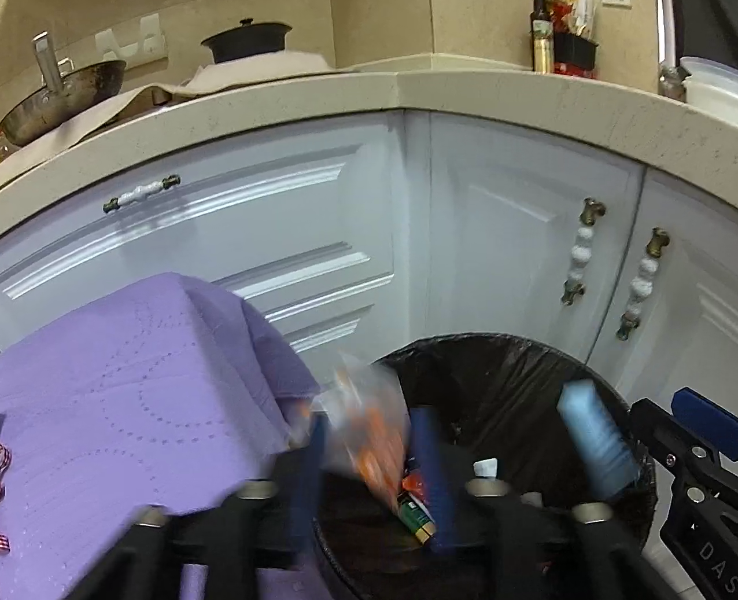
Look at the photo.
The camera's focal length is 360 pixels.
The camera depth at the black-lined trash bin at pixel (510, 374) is 32.5 cm.
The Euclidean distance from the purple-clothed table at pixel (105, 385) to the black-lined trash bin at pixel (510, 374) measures 35.6 cm.
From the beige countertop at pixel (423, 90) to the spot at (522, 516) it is 51.7 cm.
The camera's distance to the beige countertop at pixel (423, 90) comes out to 44.1 cm.
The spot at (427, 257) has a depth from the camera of 64.5 cm.
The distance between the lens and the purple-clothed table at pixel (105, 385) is 20.2 cm.
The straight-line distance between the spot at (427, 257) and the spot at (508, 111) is 34.6 cm.
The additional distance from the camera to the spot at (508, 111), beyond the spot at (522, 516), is 26.5 cm.
